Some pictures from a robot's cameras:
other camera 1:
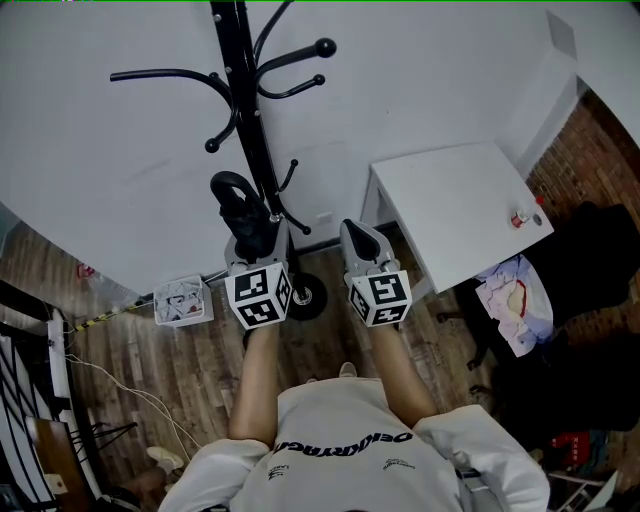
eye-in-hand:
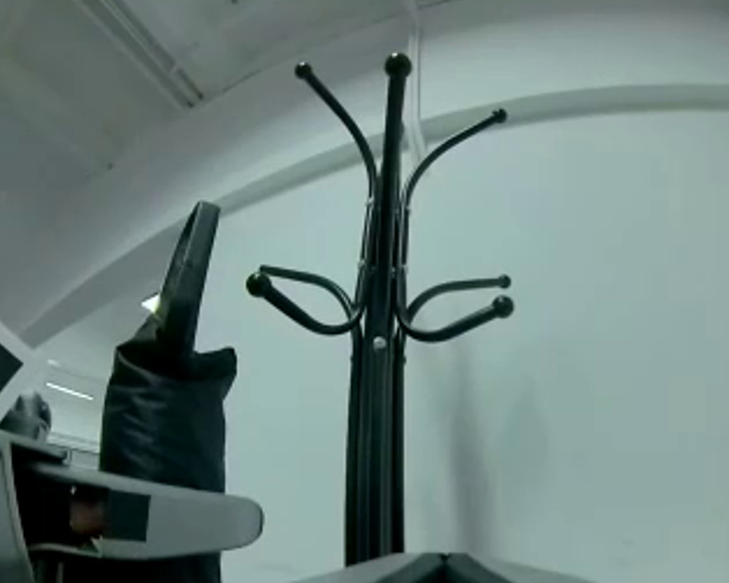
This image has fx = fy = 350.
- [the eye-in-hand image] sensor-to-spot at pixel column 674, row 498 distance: 0.346 m
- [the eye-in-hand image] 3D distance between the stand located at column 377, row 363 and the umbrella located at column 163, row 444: 0.216 m
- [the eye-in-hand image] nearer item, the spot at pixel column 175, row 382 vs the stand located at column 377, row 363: The spot at pixel column 175, row 382
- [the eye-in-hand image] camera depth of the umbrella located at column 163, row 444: 0.161 m
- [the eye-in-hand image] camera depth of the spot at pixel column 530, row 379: 0.573 m
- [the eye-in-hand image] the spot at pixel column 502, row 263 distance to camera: 0.731 m
